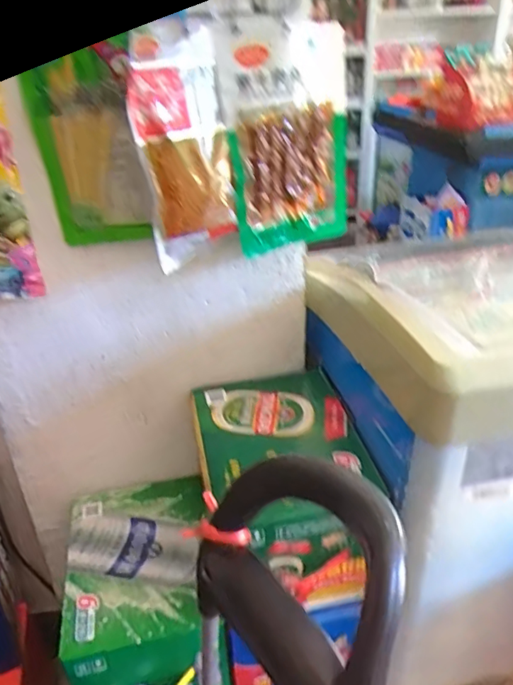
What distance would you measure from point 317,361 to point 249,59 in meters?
0.443

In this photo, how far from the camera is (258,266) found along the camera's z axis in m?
0.769

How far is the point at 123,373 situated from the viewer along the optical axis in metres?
0.824

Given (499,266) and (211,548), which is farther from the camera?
(499,266)

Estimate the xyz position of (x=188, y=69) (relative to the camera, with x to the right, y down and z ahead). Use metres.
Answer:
(-0.076, -0.304, 0.609)

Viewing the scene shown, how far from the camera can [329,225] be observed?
0.775 metres

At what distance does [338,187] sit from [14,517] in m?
0.971

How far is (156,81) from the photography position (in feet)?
1.976

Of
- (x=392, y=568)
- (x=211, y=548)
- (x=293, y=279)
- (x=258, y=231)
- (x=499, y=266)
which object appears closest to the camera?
(x=392, y=568)

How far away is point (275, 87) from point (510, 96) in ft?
6.817

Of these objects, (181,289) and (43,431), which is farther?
(43,431)

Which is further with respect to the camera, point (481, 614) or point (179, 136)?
point (481, 614)

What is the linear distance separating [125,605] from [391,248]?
791 mm

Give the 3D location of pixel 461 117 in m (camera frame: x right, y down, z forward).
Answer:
(0.910, -0.998, 2.421)

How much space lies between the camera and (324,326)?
2.800 ft

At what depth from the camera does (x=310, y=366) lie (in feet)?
2.890

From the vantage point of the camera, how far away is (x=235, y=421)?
0.795 meters

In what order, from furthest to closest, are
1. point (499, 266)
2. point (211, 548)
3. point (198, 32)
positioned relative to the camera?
point (499, 266) > point (198, 32) > point (211, 548)

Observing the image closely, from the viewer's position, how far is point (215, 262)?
0.734m

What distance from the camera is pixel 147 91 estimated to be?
1.990 feet

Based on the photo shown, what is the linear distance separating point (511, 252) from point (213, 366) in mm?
727

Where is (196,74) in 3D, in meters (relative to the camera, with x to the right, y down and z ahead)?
(-0.068, -0.305, 0.622)

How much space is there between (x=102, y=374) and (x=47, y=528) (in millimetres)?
344
